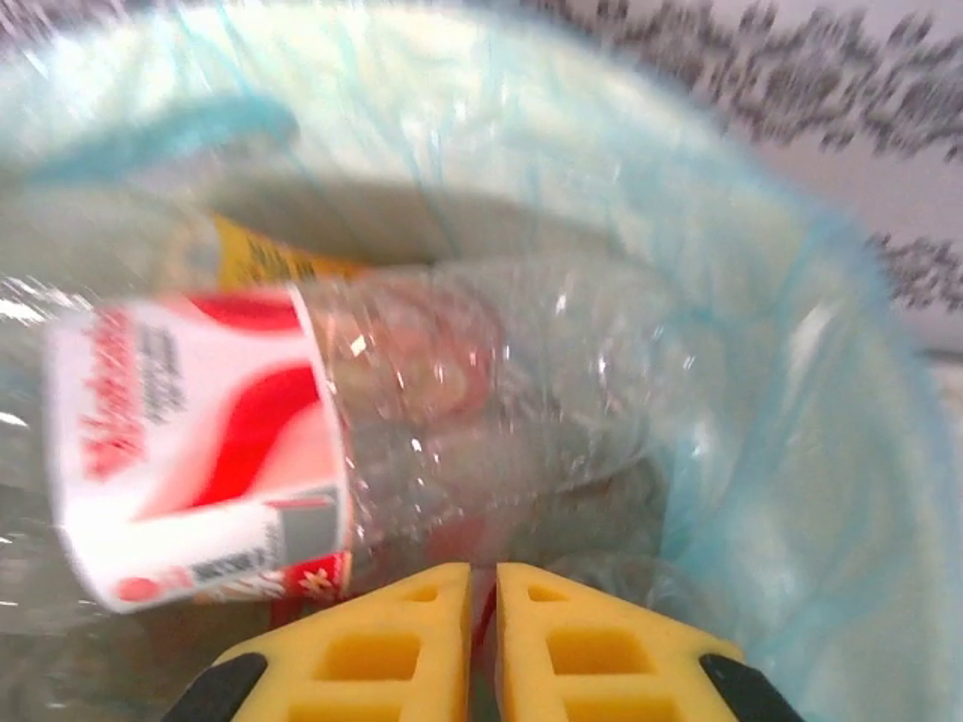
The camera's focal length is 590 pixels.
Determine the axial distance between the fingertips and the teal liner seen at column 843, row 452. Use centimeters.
~3.3 cm.

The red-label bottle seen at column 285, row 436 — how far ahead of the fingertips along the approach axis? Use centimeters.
~3.2 cm.

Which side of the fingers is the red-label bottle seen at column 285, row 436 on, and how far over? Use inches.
1.6 in to the left.

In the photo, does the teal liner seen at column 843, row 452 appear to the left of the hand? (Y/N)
N.

